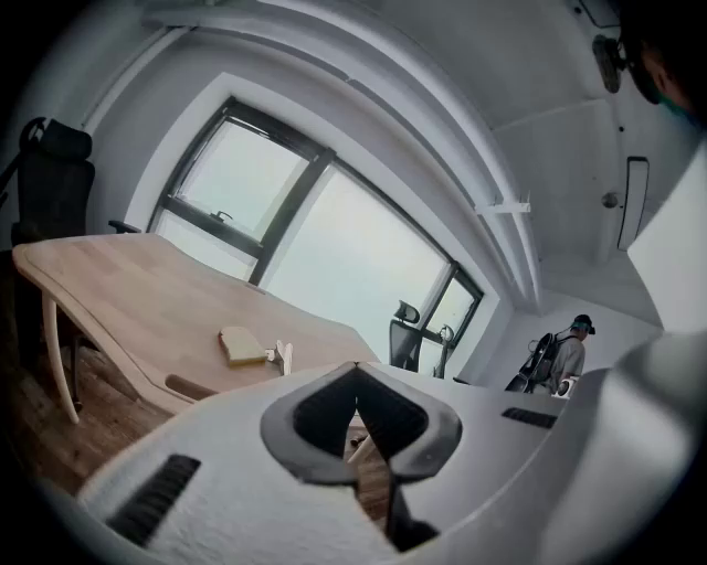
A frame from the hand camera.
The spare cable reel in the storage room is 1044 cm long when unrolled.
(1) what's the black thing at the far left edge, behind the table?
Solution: an office chair
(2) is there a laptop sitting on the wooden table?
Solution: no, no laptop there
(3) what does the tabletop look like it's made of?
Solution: light wood
(4) Can you tell how far the yellow block near (241, 344) is from the camera (cm)? Number only.
Solution: 36.9
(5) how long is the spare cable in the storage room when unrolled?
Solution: The spare cable is 1044 cm long when unrolled.
